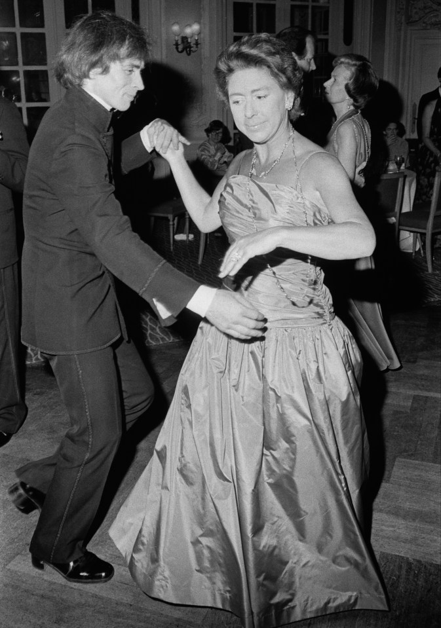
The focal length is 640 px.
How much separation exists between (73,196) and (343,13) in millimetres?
8792

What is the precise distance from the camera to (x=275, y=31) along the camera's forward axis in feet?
29.6

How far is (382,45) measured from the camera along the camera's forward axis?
9336 millimetres

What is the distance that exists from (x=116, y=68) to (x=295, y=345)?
873 mm

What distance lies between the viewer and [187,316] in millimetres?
4613

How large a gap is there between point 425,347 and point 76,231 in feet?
9.18

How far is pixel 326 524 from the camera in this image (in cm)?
174

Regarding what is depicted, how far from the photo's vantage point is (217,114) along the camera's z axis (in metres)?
8.56

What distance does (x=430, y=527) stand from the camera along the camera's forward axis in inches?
86.0

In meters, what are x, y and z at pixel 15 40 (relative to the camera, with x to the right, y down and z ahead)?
(-2.53, -3.38, 7.88)

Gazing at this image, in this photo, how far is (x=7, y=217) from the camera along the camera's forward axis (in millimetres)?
2623

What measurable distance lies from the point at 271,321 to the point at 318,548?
635 millimetres

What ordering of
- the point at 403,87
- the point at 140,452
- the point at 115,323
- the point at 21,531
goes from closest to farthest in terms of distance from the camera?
1. the point at 115,323
2. the point at 21,531
3. the point at 140,452
4. the point at 403,87

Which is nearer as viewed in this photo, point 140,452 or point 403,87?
point 140,452

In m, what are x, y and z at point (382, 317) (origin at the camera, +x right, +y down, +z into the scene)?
(0.87, 0.02, 3.45)

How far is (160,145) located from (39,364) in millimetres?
2186

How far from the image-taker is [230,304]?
151cm

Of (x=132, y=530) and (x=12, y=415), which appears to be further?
(x=12, y=415)

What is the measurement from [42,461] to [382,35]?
9.00 m

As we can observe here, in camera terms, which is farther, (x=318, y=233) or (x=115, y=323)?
(x=115, y=323)

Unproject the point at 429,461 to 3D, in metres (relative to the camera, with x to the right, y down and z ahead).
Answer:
(0.86, 0.61, 2.62)

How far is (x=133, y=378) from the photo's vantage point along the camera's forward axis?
197 centimetres

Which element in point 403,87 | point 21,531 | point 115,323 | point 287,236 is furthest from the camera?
point 403,87
